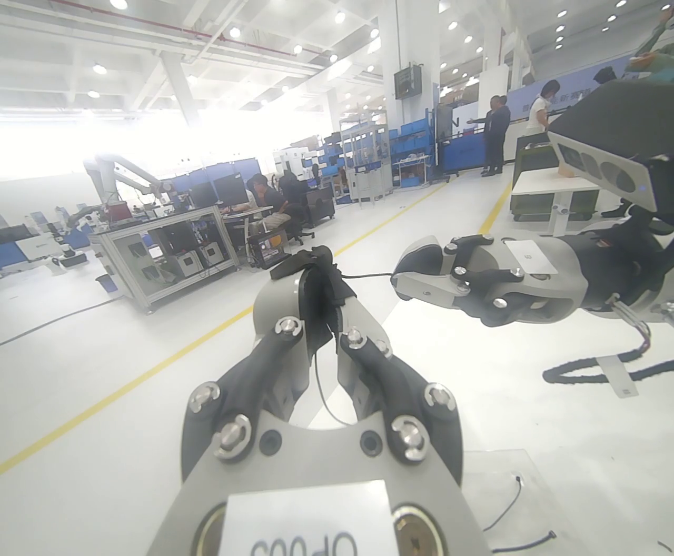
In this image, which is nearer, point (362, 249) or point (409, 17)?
point (362, 249)

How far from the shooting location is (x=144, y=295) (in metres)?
2.57

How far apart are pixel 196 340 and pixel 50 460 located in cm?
92.8

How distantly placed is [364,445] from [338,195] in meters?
5.97

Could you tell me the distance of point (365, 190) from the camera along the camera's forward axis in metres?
5.20

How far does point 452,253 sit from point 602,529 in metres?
0.33

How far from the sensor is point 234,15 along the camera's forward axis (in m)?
3.92

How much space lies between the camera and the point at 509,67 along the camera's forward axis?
5518mm

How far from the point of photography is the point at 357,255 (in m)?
2.85

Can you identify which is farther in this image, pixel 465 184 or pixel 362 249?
pixel 465 184

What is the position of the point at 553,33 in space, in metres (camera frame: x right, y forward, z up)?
(5.009, 5.125, 5.297)

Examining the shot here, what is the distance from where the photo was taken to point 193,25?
4090mm

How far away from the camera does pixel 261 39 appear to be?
493.7cm

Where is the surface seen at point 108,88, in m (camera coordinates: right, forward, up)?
(-4.463, 4.858, 3.884)

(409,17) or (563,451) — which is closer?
(563,451)

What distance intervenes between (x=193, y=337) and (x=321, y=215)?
3038mm

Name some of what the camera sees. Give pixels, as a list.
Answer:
- zip tie (369, 276)

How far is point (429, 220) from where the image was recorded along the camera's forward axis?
336.8cm
